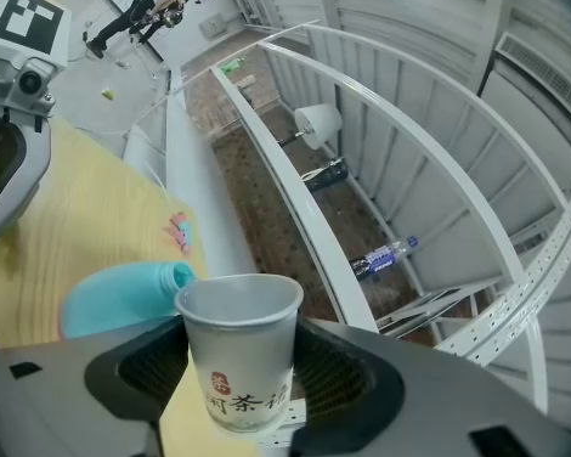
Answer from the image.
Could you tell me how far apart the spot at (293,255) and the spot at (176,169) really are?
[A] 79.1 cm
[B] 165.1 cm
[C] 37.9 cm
A
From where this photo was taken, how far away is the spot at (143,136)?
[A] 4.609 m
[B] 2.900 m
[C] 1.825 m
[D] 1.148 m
D
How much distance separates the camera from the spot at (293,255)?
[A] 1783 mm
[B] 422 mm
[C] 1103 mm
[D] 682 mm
C
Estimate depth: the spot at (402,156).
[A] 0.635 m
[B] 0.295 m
A
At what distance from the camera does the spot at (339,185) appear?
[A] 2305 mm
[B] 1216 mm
B
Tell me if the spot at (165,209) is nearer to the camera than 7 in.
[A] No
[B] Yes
A
